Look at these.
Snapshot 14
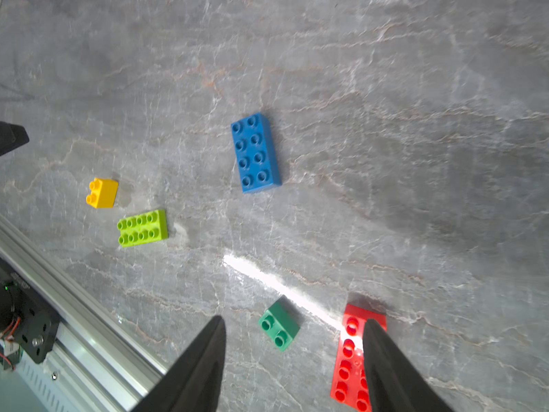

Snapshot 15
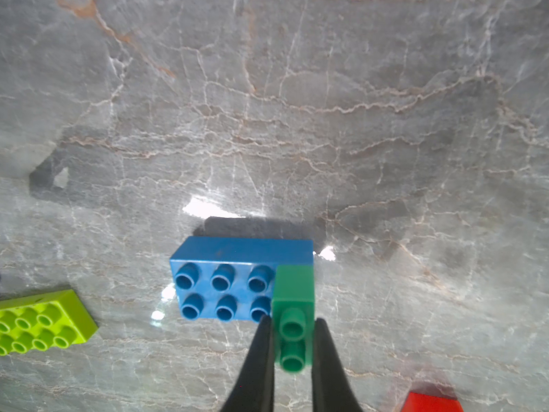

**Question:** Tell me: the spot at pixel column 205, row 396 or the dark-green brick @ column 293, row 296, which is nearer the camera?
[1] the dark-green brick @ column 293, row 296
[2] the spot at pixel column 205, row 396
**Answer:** 1

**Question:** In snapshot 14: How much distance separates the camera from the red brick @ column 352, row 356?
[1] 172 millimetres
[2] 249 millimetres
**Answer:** 1

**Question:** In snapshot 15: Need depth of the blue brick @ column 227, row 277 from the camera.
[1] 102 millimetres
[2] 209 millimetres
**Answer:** 1

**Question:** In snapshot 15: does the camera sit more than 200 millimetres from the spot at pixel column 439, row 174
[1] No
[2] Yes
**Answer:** 1

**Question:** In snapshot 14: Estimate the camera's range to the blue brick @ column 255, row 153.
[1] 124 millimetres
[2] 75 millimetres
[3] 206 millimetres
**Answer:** 3

